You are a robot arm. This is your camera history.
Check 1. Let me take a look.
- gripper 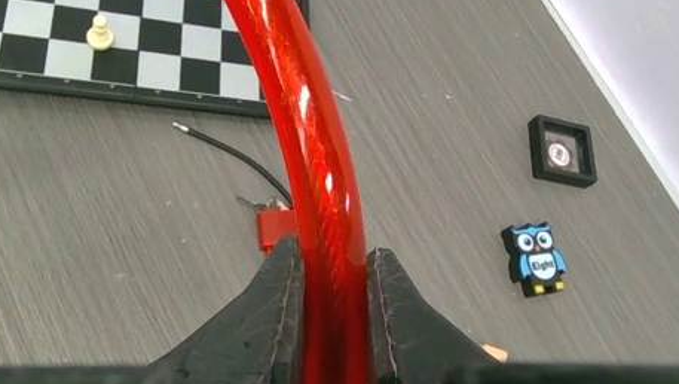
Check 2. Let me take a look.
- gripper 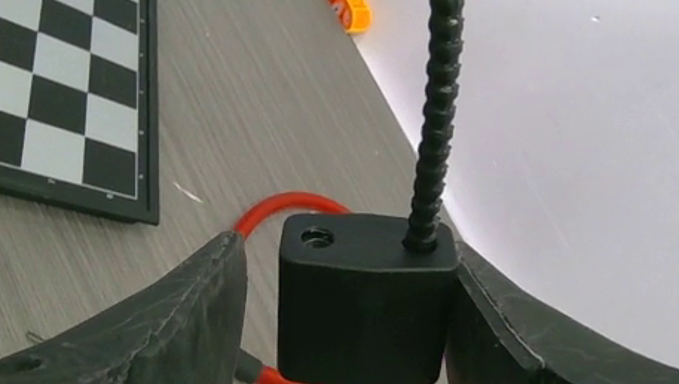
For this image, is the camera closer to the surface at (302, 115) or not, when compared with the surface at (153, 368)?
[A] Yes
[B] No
[B]
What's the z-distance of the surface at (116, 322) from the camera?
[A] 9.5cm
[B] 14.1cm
[A]
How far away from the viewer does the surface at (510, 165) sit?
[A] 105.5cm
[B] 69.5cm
[B]
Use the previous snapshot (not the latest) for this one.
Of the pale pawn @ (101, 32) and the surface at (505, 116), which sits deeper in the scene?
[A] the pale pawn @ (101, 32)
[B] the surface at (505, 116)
[B]
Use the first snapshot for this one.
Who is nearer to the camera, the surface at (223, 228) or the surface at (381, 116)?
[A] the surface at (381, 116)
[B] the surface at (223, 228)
[B]
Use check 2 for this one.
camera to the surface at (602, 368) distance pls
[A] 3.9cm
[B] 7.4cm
[B]
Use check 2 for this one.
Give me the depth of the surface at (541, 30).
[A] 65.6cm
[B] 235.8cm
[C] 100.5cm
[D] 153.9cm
[A]
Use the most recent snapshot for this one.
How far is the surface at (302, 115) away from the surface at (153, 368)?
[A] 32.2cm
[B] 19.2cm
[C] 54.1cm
[C]
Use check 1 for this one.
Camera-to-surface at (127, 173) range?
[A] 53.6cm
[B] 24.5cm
[A]
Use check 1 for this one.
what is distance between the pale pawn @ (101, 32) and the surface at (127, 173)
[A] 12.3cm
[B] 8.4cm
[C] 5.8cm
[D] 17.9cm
[A]
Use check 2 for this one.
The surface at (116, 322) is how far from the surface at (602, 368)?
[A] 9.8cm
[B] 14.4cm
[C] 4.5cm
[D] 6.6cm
[D]
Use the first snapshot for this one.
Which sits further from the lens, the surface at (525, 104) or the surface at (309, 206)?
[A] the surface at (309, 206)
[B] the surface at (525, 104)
[B]
